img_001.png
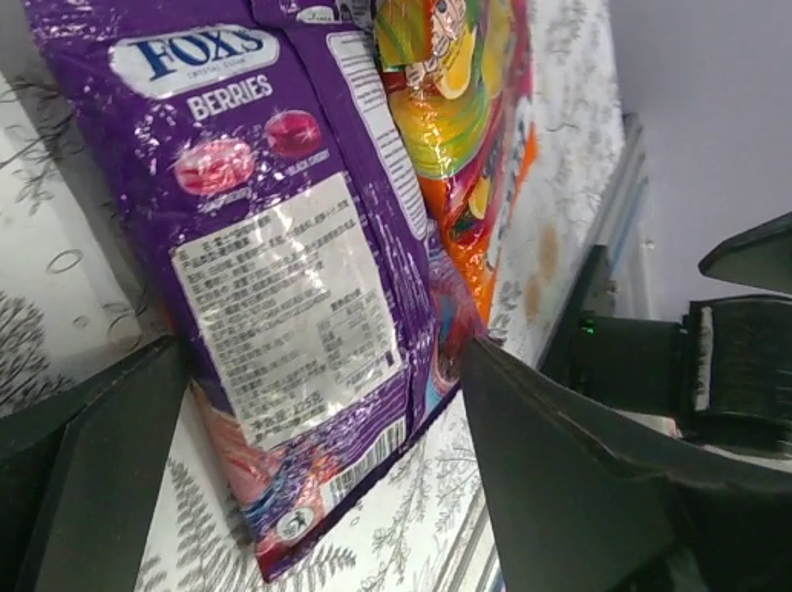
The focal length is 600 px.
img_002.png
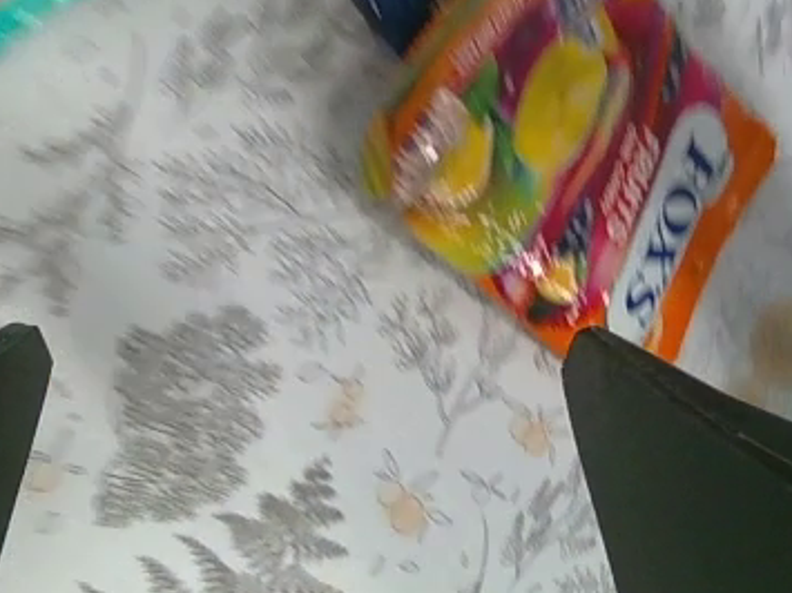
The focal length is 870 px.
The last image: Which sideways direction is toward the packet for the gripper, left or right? right
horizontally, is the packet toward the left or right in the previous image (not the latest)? left
